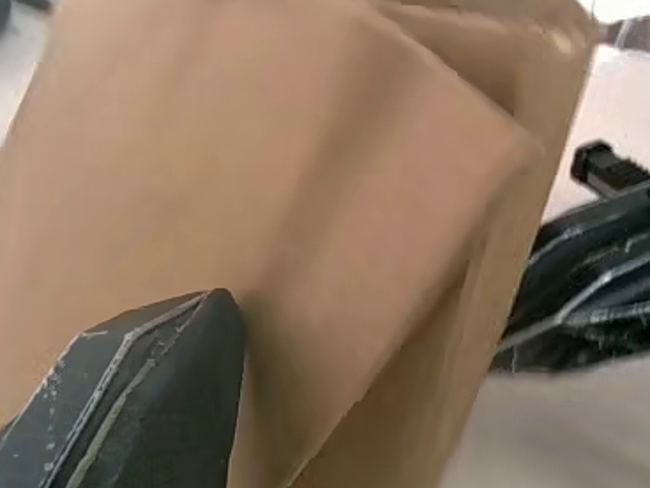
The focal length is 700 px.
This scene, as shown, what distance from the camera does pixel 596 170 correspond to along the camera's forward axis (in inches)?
7.02

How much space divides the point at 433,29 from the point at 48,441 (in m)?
0.06

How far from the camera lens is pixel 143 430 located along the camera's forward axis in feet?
0.21

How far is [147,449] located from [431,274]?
36 millimetres

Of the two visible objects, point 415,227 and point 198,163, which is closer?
point 415,227

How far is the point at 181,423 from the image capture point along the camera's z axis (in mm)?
73

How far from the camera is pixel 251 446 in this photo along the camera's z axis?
97 mm

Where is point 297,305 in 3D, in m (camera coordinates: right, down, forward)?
(-0.003, 0.008, 0.093)

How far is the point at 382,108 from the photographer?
0.281ft

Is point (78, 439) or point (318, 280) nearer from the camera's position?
point (78, 439)

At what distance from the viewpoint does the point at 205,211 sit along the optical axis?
0.11 meters

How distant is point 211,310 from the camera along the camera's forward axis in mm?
85

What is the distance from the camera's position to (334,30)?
0.09m

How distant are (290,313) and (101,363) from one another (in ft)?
0.09

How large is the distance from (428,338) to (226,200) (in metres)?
0.04

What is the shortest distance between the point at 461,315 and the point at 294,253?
0.03 meters

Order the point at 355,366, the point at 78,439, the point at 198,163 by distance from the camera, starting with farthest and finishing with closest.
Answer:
the point at 198,163 → the point at 355,366 → the point at 78,439

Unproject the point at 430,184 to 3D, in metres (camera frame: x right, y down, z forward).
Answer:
(0.012, -0.007, 0.080)

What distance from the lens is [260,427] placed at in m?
0.10

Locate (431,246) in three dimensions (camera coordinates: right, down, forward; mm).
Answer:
(12, 0, 81)

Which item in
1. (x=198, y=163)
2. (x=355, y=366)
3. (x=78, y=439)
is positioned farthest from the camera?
(x=198, y=163)

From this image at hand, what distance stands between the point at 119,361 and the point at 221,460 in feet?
0.07

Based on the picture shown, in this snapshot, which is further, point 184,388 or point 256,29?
point 256,29
